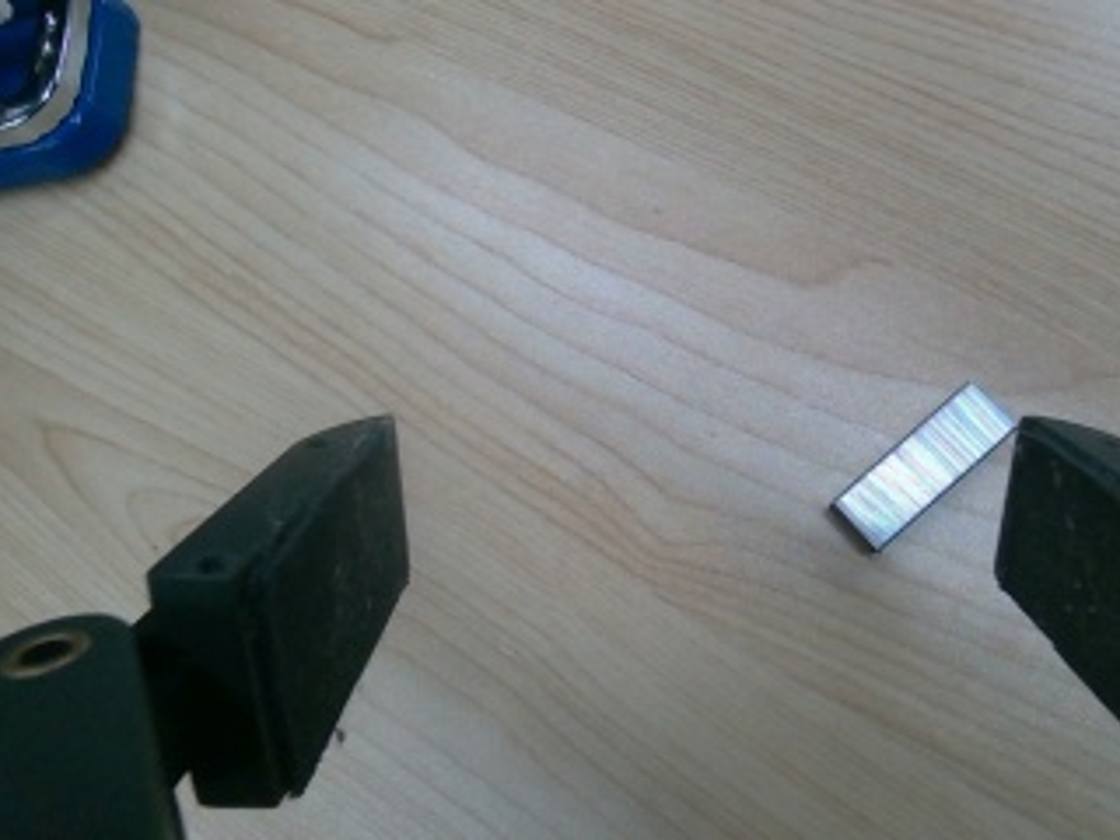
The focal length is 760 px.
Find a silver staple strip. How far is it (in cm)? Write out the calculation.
Pixel: (971, 425)
Edges: (855, 527), (993, 403)
Size in the image = √((993 − 855)² + (527 − 403)²) = 186 px
Physical size ≈ 3.6 cm
Depth = focal length × physical size / size in the image = 760 × 3.6 / 186 = 14.7 cm
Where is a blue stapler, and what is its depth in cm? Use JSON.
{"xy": [19, 64], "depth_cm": 18.3}
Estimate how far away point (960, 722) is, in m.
0.139
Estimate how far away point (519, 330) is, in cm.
17.1
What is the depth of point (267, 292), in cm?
18.3
